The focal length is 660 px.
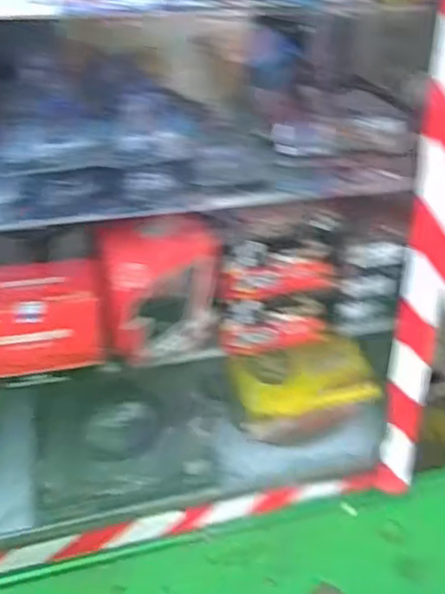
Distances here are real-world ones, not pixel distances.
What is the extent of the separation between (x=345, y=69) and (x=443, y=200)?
34.1cm

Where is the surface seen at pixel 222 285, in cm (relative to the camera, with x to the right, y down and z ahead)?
(0.2, -2.2, 88.5)

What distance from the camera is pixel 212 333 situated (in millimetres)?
918

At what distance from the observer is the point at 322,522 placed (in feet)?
3.768

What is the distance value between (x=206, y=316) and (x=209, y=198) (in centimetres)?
17.6

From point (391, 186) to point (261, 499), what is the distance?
1.841ft

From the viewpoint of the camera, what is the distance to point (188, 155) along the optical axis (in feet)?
2.601

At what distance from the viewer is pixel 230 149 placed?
817 millimetres

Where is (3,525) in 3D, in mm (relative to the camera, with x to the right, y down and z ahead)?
(-311, 311, 1059)

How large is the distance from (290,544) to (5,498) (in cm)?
44.2

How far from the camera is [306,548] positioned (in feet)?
3.750

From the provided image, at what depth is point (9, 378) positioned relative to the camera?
0.885 meters

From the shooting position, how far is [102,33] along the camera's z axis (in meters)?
1.471

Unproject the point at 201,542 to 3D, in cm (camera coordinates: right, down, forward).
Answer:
(-2.8, 35.3, 110.0)

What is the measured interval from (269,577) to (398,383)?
0.359m

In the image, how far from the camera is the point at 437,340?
3.284 feet

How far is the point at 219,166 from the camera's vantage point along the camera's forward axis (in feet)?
2.678

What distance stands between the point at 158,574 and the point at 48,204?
1.890 feet
